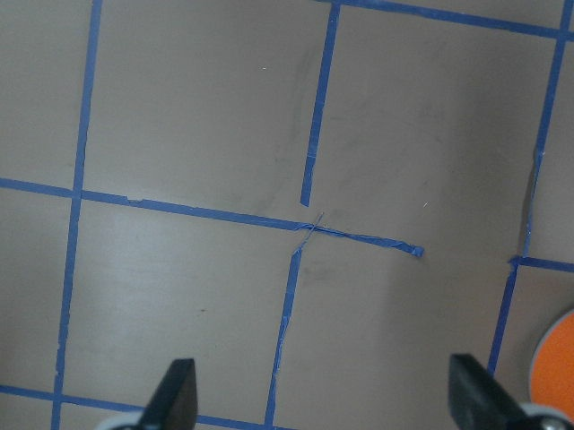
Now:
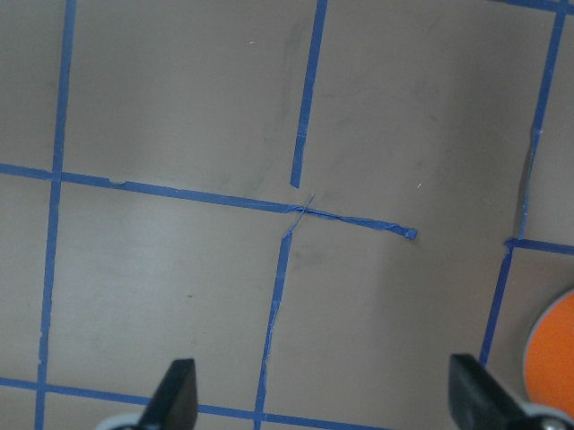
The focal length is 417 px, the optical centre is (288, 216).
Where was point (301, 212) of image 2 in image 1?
[311, 230]
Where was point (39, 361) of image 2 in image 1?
[56, 372]
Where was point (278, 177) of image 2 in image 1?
[289, 196]
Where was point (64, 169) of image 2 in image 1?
[84, 187]
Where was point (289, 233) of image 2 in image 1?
[299, 250]
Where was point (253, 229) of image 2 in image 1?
[264, 246]
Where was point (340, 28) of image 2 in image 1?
[349, 54]
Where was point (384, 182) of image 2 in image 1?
[391, 201]
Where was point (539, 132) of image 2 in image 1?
[542, 153]
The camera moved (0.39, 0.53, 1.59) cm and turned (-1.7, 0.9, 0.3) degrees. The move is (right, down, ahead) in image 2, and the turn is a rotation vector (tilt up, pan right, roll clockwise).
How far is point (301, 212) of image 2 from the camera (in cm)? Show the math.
Same point in image 1: (311, 230)
Lens distortion: small
Without the rotation = (311, 230) rotated by (1.7, -0.9, -0.3) degrees = (304, 218)
Parallax in y = 218 − 212 = 6 px, too small to triangulate
Depth ≈ 43.6 cm
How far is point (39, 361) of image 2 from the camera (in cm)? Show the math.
Same point in image 1: (56, 372)
Lens distortion: small
Without the rotation = (56, 372) rotated by (1.7, -0.9, -0.3) degrees = (51, 361)
Parallax in x = 51 − 39 = 12 px
Pixels from centre = 51 − 288 = -237 px
Depth = (focal length × move right − pixels from centre × move ahead) / parallax = (417 × 0.39 − (-237) × 1.59) / 12 = (162.63 − (-376.83)) / 12 = 539.46 / 12 = 45.0 cm
